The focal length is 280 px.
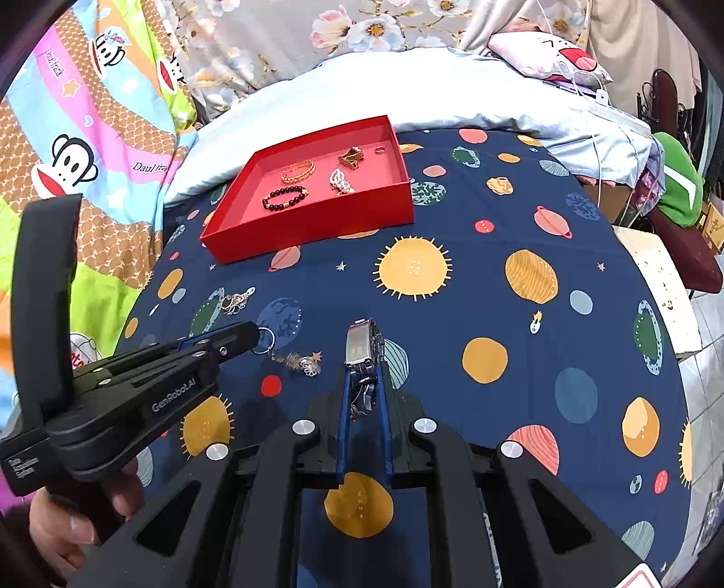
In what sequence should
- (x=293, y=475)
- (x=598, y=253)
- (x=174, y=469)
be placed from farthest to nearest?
(x=598, y=253)
(x=174, y=469)
(x=293, y=475)

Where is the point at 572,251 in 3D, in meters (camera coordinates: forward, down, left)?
(0.216, -0.052, -0.205)

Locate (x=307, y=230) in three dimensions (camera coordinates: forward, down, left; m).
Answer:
(0.281, -0.077, 0.058)

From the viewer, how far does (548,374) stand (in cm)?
16.5

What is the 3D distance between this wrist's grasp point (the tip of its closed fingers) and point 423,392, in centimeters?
7.2

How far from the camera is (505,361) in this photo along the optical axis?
0.180 m

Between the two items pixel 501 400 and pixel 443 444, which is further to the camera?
pixel 501 400

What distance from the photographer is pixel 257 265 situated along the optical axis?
300mm

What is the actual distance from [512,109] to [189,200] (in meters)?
0.663

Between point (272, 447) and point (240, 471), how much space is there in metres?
0.013

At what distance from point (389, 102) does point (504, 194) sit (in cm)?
35.8

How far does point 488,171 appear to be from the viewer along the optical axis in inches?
12.22

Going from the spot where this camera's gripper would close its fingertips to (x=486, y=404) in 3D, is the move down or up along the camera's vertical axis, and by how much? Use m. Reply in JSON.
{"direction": "down", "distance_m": 0.031}

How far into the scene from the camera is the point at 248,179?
39.5 centimetres

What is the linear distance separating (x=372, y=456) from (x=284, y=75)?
132.5cm

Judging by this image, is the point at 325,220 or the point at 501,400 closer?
the point at 501,400

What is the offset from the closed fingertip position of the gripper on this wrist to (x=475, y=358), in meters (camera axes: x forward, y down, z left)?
(0.059, 0.002, -0.079)

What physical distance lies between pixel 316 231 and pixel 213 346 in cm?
18.0

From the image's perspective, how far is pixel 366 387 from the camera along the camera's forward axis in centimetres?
11.9

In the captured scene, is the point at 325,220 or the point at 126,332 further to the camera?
the point at 126,332

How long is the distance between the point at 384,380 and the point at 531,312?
155mm

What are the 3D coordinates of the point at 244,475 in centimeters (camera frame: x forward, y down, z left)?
(6.3, 4.8, 3.3)

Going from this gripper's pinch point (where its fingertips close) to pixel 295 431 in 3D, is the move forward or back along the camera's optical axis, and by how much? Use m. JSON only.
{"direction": "back", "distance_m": 0.054}

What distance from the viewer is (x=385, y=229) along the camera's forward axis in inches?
11.05

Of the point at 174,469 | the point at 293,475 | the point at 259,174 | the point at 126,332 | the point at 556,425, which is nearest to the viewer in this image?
the point at 293,475

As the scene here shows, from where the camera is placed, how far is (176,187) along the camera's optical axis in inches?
18.79

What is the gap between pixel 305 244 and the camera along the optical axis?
29.8 centimetres
